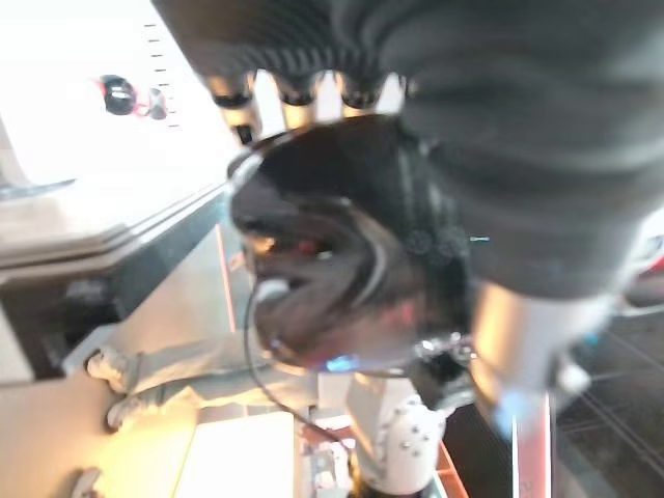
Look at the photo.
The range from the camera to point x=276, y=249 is 3.2 inches.
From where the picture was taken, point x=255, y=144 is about 3.3 inches away.
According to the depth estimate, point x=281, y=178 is 3.1 inches from the camera.
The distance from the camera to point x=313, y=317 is 3.3 inches.
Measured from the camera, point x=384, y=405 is 7.2 inches away.
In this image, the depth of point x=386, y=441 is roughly 7.4 inches.
